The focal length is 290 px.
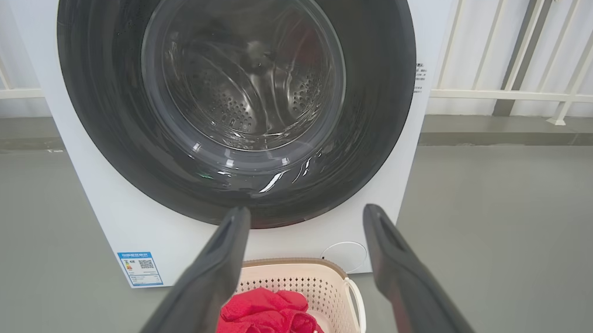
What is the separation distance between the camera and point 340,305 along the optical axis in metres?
0.505

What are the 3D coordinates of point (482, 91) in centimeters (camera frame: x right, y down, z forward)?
(89.3, -35.8, 133.9)

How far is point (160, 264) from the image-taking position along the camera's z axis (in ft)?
1.926

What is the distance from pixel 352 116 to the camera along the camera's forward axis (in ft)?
1.396

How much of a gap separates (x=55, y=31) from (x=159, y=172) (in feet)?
0.723

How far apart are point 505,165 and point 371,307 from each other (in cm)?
89.5

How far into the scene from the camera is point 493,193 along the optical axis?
0.942 meters

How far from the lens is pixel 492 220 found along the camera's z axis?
2.711ft

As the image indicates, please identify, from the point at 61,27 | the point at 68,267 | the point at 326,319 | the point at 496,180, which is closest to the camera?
the point at 61,27

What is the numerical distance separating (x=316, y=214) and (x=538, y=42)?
1471 mm

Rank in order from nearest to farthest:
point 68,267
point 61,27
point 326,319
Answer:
point 61,27 → point 326,319 → point 68,267

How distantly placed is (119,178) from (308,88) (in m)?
0.341

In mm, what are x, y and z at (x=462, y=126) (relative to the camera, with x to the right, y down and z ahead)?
(792, -190, 1338)

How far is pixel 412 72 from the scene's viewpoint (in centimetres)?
38.0

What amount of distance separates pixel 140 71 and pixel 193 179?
17.3cm

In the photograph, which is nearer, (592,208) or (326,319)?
(326,319)

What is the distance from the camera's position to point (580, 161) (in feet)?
3.652

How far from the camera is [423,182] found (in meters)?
1.005

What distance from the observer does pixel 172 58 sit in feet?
1.369

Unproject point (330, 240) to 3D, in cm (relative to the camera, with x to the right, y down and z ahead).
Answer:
(7.0, 15.5, 58.8)

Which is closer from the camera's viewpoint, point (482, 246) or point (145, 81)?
point (145, 81)

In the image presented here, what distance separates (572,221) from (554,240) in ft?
0.459

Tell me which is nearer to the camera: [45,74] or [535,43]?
[45,74]
